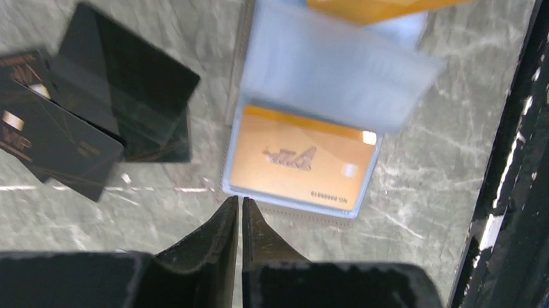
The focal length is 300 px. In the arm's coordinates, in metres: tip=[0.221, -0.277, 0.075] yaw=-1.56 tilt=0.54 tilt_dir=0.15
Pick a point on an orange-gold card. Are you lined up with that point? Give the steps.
Orange-gold card: pixel (365, 17)
Spot straight below the gripper: (251, 166)
Error right in the picture ≈ 0.063 m
Error up in the picture ≈ 0.090 m
Picture right, in the arm's axes = (cos(yaw), sin(yaw)) = (cos(-1.56), sin(-1.56)) = (0.011, -1.000)
Picture up, in the arm's axes = (-sin(yaw), cos(yaw)) = (1.000, 0.011)
Move = error right * picture right + error up * picture up = 0.063 * (0.011, -1.000) + 0.090 * (1.000, 0.011) = (0.091, -0.062) m
New position = tip + move = (0.221, -0.277) + (0.091, -0.062) = (0.312, -0.339) m
Distance to move = sqrt(0.091^2 + (-0.062)^2) = 0.110 m
Lined up (within 0.02 m)? 0.110 >= 0.02, so no
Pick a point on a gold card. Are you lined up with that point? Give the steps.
Gold card: pixel (302, 156)
Spot straight below the gripper: (251, 166)
Error right in the picture ≈ 0.033 m
Error up in the picture ≈ 0.009 m
Picture right, in the arm's axes = (cos(yaw), sin(yaw)) = (cos(-1.56), sin(-1.56)) = (0.011, -1.000)
Picture up, in the arm's axes = (-sin(yaw), cos(yaw)) = (1.000, 0.011)
Move = error right * picture right + error up * picture up = 0.033 * (0.011, -1.000) + 0.009 * (1.000, 0.011) = (0.009, -0.033) m
New position = tip + move = (0.221, -0.277) + (0.009, -0.033) = (0.230, -0.310) m
Distance to move = sqrt(0.009^2 + (-0.033)^2) = 0.034 m
Lined up (within 0.02 m)? 0.034 >= 0.02, so no
